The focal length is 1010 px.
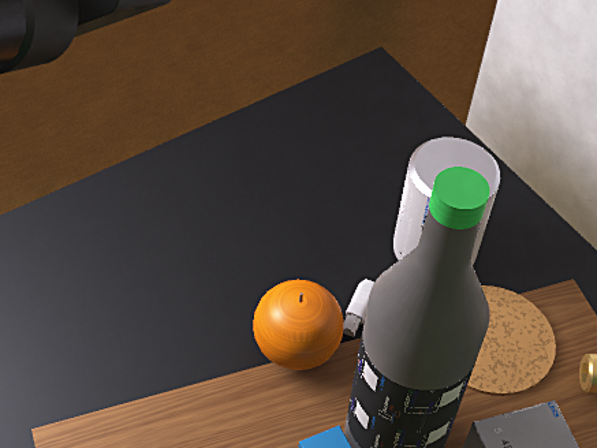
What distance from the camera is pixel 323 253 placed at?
2.907 feet

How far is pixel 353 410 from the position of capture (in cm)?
71.2

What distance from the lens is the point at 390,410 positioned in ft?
2.171

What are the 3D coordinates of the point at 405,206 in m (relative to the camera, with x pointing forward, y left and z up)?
(0.833, -0.088, 0.014)

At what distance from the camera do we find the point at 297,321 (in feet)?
2.502

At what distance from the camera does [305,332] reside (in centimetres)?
76.2

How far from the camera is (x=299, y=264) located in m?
0.877

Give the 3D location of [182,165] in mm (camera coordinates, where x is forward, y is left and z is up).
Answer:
(942, 108, 54)

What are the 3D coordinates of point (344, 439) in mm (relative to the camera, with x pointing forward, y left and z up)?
(736, -34, -158)

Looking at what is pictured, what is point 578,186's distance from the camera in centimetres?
117.4

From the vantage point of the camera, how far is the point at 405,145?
0.973m

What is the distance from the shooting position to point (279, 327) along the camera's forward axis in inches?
30.10
